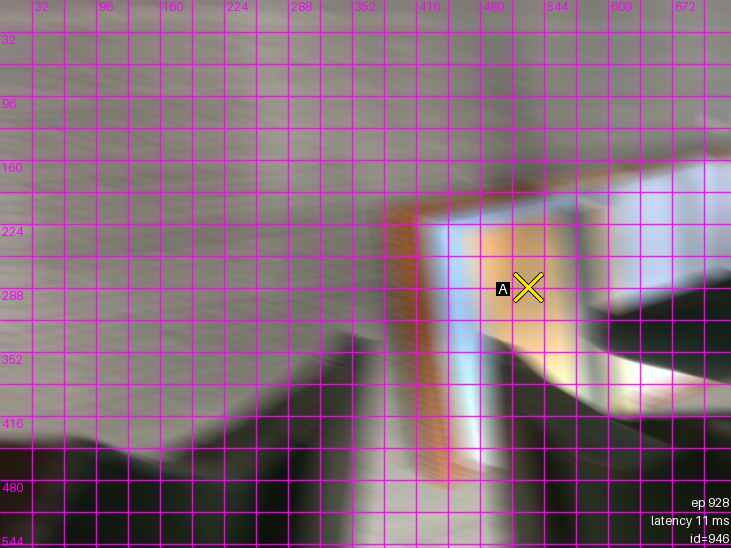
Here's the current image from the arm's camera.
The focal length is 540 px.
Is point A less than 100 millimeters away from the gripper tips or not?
Yep
